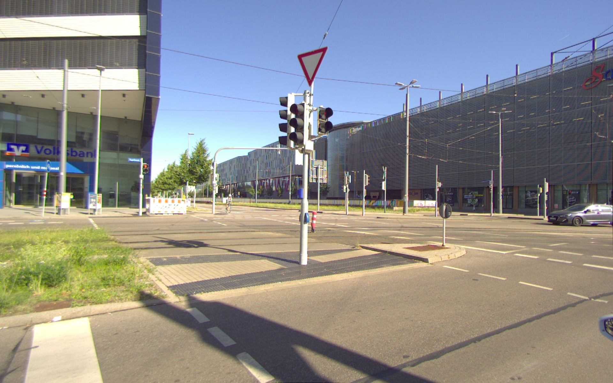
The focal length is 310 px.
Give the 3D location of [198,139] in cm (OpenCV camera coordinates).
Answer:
(-1183, -556, 3375)

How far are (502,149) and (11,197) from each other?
224ft

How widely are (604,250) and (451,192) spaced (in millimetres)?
61944

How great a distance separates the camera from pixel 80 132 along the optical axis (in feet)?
105

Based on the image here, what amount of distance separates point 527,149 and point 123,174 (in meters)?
61.0

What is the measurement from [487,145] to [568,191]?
15194 millimetres

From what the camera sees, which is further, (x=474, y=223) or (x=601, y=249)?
(x=474, y=223)

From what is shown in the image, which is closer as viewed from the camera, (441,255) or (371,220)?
(441,255)

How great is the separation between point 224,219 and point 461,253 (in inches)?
503

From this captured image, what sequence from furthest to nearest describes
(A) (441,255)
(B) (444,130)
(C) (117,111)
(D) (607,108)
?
(B) (444,130) > (D) (607,108) > (C) (117,111) > (A) (441,255)

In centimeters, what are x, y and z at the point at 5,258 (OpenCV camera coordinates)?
(-589, 120, 611)

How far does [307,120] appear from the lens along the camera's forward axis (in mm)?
6846

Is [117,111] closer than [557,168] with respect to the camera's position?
Yes

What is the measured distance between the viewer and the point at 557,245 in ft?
31.9

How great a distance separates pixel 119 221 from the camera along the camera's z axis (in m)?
15.1

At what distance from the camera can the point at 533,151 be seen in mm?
52973

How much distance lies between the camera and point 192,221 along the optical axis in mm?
16172

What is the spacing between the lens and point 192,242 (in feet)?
29.1

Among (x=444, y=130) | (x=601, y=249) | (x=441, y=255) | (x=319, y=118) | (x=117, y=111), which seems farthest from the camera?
(x=444, y=130)

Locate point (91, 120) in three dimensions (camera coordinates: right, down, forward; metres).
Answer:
(-20.00, -6.52, 28.96)

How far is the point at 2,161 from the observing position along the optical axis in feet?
78.9

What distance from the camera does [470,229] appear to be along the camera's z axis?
13.8 meters

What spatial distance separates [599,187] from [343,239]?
54933 millimetres
